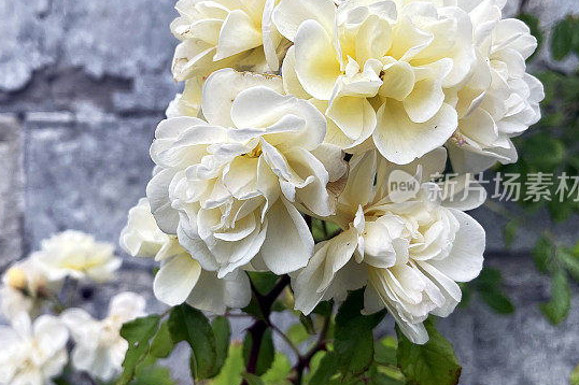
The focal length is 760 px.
The true width of the white rose at pixel (244, 176) is 3 inches.
The range from the camera to the rose cluster at pixel (330, 131) is 10 inches.
